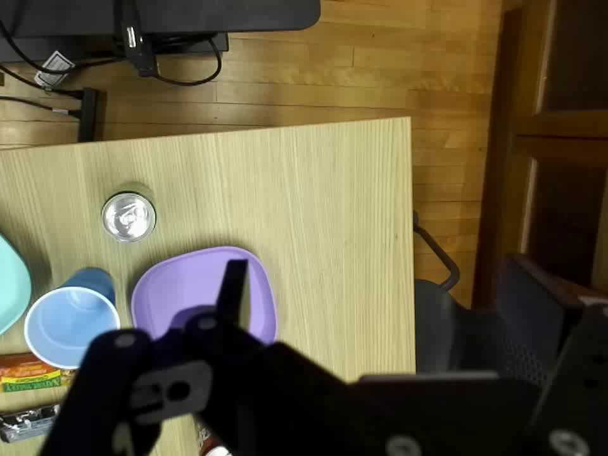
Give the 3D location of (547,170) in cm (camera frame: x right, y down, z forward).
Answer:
(77.0, -18.4, 150.4)

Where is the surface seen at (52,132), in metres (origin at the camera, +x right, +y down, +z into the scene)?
(-0.657, -0.249, 1.191)

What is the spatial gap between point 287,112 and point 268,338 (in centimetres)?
86.3

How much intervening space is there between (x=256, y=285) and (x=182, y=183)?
17.4 centimetres

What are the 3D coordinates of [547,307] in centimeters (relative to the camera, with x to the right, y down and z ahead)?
(6.9, 2.2, 13.4)

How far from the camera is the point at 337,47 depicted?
1.372 metres

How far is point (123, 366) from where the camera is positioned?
9.8cm

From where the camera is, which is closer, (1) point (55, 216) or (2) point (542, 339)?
(2) point (542, 339)

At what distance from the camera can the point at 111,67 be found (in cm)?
118.8

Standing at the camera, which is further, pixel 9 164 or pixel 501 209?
pixel 501 209

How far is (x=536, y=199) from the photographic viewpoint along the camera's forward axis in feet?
5.074

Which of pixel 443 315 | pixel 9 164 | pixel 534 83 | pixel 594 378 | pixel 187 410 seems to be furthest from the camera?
pixel 534 83

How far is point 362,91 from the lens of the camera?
1435mm

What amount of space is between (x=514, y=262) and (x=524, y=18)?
1606mm

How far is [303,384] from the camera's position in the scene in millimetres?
88

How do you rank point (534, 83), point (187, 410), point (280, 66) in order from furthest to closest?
1. point (534, 83)
2. point (280, 66)
3. point (187, 410)

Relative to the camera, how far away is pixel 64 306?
557mm

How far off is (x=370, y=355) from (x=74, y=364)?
44.1 centimetres

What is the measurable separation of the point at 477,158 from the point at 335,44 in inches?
25.45

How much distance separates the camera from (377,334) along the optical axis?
740mm

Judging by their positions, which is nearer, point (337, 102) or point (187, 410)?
point (187, 410)

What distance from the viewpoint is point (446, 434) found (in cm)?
8.5

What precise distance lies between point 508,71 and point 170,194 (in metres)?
1.361
